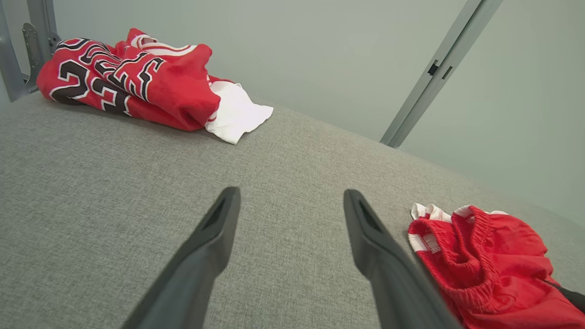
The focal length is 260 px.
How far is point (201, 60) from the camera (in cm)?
32.1
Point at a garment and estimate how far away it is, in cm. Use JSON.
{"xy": [479, 248], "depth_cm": 24.3}
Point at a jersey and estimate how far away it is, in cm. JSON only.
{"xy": [140, 78], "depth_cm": 24.2}
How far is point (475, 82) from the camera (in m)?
0.648
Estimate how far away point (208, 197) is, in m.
0.229
